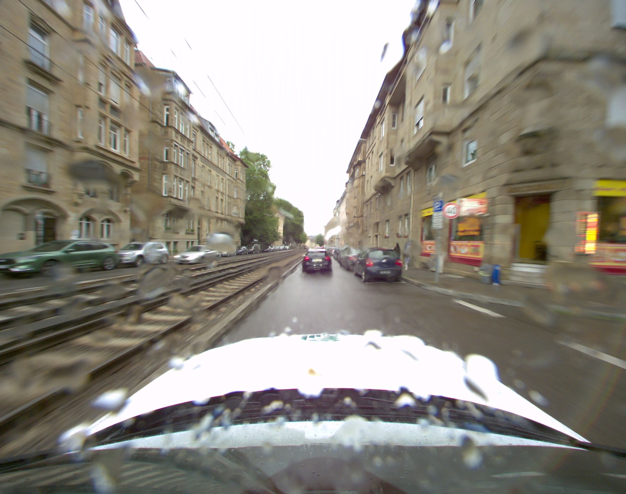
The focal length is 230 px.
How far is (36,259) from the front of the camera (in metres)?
9.80

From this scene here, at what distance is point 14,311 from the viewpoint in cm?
522

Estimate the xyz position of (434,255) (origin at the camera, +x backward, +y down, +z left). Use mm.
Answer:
(-12613, 515, -6307)

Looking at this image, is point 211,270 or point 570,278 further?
point 211,270

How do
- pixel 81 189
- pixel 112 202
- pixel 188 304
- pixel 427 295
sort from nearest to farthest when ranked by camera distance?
pixel 188 304
pixel 427 295
pixel 81 189
pixel 112 202

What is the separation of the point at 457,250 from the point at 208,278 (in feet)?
38.4

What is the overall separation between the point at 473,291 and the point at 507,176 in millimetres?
4534

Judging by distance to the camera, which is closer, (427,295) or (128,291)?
(427,295)

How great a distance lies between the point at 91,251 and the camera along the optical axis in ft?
39.4

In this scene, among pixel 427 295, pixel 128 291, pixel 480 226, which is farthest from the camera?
pixel 480 226

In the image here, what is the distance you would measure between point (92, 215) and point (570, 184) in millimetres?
26326

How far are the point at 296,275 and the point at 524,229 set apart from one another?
1239 cm

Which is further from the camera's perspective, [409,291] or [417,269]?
[417,269]

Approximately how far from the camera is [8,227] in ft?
41.6

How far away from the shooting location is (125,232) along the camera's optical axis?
781 inches

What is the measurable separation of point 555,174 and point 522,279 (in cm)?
354

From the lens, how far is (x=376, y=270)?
9656 millimetres

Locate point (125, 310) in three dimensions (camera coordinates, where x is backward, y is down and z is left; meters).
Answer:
(-5.50, 1.50, 4.51)

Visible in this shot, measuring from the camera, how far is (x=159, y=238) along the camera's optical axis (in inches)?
946

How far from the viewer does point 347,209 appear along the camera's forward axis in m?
51.8

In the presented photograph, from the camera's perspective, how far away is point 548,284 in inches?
305

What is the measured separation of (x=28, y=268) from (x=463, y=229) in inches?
745

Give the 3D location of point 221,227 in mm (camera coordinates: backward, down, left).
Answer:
(-39705, -3069, 16210)
